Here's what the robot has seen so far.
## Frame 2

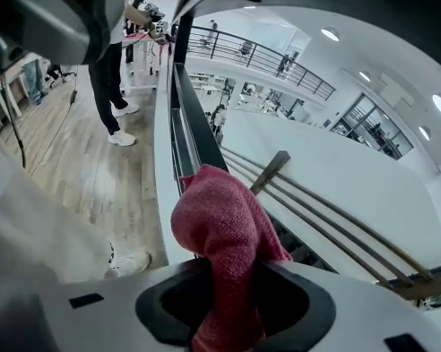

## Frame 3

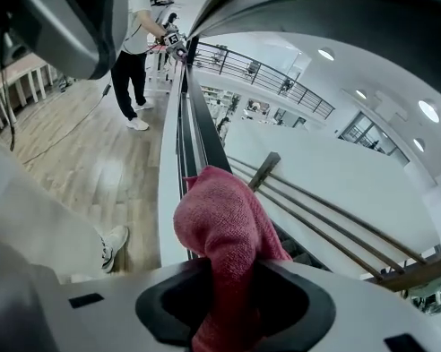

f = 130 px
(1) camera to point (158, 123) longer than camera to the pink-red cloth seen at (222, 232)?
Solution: Yes
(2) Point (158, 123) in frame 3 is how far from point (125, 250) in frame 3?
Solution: 1.50 m
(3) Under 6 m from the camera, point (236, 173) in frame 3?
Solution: Yes
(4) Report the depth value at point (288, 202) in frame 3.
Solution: 1.83 m
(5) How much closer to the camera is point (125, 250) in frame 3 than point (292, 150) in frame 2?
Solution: 1.08 m
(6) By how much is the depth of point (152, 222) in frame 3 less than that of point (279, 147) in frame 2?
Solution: 1.15 m
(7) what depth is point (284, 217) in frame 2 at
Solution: 1.93 m
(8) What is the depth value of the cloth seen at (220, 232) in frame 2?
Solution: 0.09 m
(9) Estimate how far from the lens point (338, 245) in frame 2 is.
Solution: 1.11 m
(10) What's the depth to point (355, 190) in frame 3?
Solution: 0.99 m
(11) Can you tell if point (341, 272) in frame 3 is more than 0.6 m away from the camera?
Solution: Yes
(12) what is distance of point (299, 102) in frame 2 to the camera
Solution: 7.83 m
